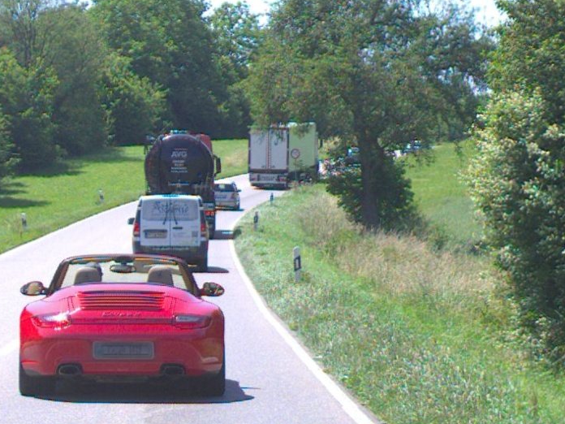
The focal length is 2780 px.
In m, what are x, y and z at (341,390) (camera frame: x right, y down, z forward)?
(0.55, 1.65, 25.95)

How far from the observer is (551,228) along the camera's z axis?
34851mm

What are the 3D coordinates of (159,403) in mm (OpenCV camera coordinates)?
(-1060, 1633, 23867)

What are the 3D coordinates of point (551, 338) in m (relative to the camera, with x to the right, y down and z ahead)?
(3.31, 1.54, 34.31)

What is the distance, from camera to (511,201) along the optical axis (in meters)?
35.3

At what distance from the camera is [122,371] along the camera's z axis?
76.2ft

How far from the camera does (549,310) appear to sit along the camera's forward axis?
114ft

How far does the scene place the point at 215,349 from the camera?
76.5 ft

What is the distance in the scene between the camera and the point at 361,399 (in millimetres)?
24677

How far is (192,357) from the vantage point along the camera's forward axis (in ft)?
76.5

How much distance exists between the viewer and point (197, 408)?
76.5ft

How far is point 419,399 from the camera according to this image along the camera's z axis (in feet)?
76.2
